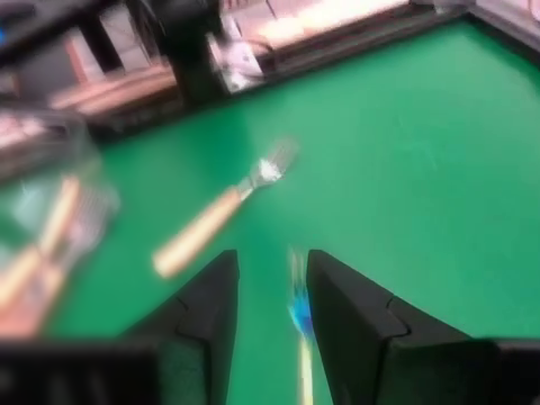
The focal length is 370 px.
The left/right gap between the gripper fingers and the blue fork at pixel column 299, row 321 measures 4 cm right.
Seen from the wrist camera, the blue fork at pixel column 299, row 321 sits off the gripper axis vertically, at 14 cm down.
